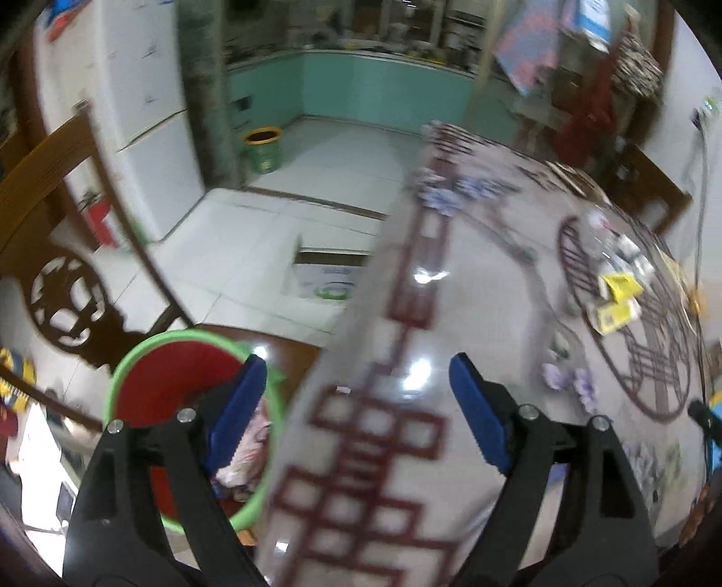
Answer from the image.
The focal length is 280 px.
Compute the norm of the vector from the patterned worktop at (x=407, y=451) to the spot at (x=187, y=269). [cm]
135.3 cm.
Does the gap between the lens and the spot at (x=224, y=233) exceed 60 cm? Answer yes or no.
Yes.
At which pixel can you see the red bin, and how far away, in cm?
(x=180, y=383), 32.1 cm
